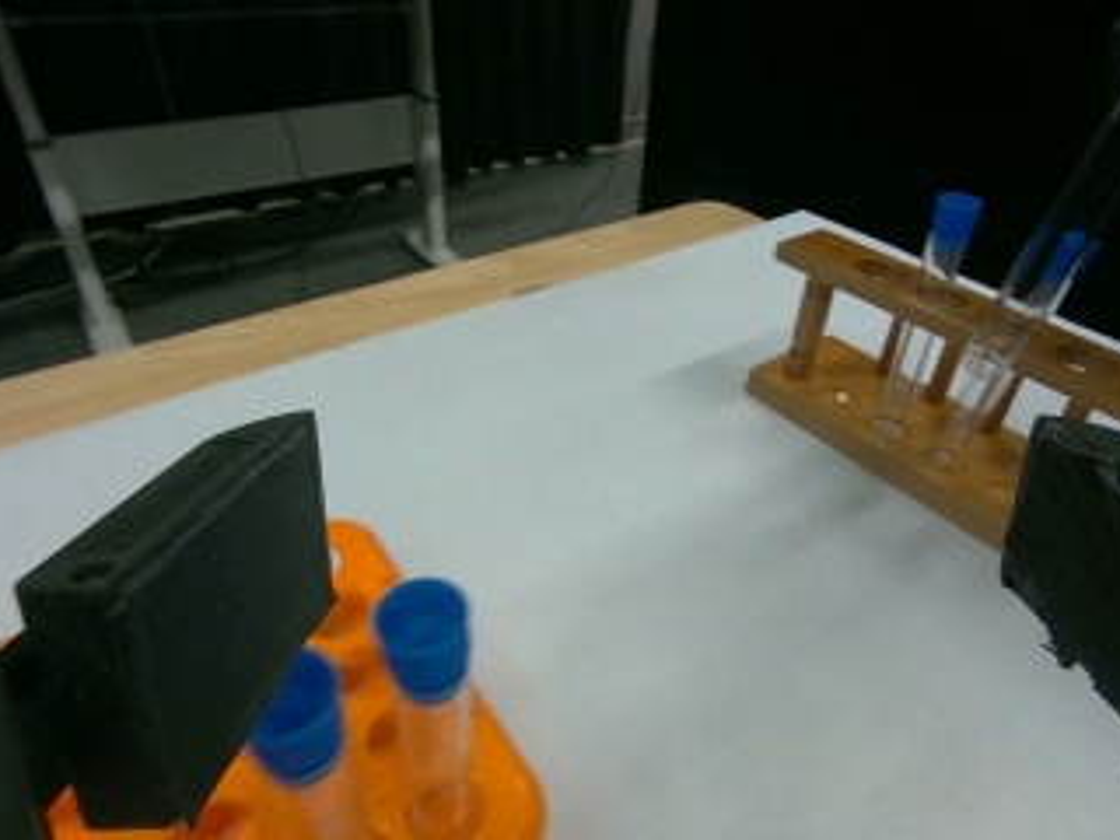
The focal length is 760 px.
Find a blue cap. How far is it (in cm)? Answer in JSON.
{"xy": [421, 607], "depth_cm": 13.2}
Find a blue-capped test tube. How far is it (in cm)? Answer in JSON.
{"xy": [957, 204], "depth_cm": 29.6}
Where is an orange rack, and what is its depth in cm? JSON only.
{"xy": [369, 729], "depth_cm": 18.8}
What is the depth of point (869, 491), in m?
0.346
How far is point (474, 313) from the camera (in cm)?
45.6
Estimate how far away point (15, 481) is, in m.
0.318
